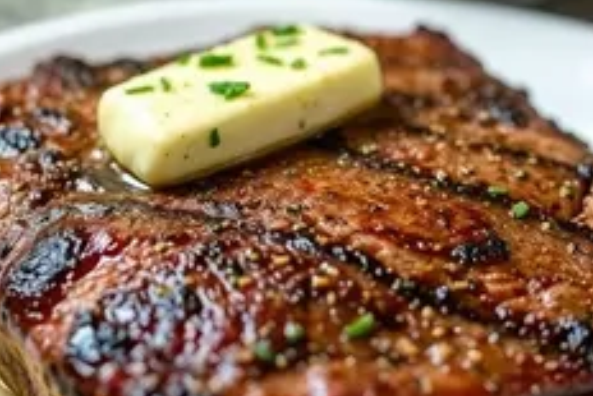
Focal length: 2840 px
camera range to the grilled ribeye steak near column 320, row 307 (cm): 57.2
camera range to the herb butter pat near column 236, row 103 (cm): 62.1
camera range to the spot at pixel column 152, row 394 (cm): 55.4
